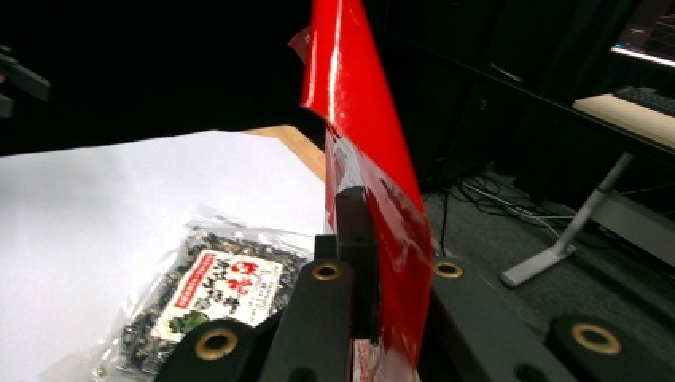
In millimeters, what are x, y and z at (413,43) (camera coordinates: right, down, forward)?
(284, -550, 1288)

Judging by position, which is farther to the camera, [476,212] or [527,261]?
[476,212]

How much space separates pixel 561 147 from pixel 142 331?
2.035 meters

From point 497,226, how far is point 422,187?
1.362 ft

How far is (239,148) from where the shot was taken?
64.1 centimetres

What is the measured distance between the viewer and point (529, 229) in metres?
1.738

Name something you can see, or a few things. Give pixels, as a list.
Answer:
- red seasoning packet (374, 182)

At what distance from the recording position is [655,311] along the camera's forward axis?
1.413 m

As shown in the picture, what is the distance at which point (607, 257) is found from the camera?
164.7cm

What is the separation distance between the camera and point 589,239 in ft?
5.713

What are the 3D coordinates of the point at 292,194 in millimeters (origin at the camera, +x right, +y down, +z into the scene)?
(-72, 6, 554)

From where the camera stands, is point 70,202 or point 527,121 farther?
point 527,121

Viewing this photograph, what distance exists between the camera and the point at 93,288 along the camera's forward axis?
367mm

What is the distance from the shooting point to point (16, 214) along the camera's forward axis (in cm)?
42.9

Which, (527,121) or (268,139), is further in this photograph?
(527,121)

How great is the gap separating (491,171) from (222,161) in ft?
6.370

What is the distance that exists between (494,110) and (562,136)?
0.428 meters

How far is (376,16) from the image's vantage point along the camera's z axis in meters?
1.571
